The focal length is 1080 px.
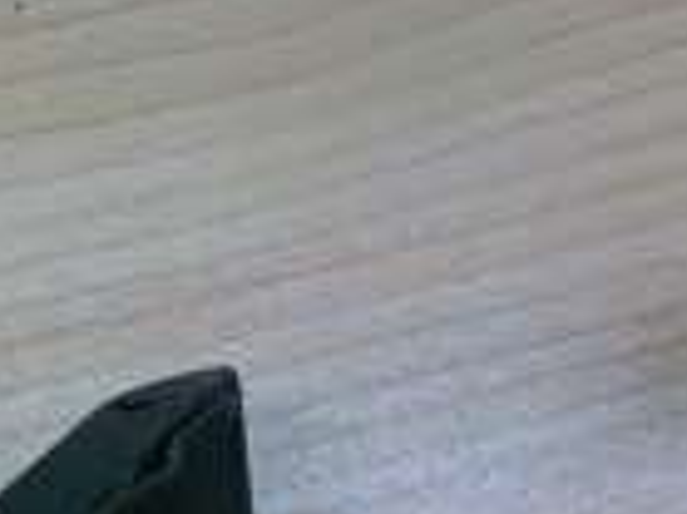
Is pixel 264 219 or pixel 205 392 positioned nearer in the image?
pixel 205 392

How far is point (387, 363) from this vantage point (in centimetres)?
11.6

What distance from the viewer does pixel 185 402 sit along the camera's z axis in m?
0.09

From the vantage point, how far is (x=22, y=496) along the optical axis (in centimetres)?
7.4

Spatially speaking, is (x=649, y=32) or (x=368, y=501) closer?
(x=368, y=501)

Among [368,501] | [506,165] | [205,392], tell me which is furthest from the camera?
[506,165]

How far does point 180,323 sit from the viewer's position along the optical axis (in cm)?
12.3

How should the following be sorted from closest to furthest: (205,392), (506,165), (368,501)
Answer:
1. (205,392)
2. (368,501)
3. (506,165)

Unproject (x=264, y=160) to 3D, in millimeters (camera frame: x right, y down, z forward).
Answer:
(-9, -11, 135)

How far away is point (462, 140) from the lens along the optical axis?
0.13 metres

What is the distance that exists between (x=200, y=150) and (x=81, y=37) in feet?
0.09

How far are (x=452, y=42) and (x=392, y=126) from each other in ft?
0.05

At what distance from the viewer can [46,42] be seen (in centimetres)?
15.2

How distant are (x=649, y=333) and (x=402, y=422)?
1.12 inches

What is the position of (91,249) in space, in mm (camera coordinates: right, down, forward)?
(-28, 0, 131)

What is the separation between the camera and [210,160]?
13.6cm

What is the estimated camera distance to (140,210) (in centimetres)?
13.3

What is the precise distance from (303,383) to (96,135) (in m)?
0.04

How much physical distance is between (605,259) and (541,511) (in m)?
0.03

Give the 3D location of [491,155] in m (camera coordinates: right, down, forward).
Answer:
(0.018, -0.012, 0.130)

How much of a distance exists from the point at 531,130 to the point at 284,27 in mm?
37

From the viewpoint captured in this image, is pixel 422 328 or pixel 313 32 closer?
pixel 422 328

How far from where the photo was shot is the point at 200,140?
138 millimetres
